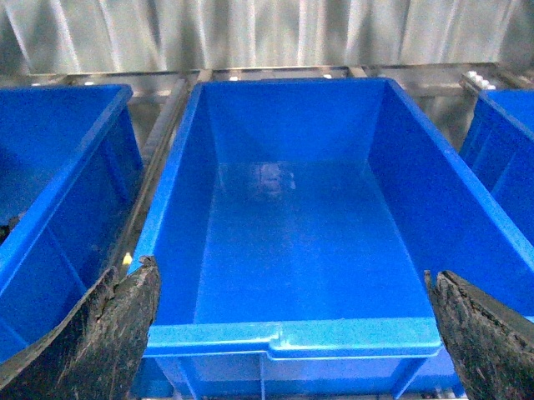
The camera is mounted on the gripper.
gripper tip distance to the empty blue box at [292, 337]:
14.1cm
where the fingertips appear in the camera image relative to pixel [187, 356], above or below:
above
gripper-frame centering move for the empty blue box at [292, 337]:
right 0.9cm / down 12.0cm
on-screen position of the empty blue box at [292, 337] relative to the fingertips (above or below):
below
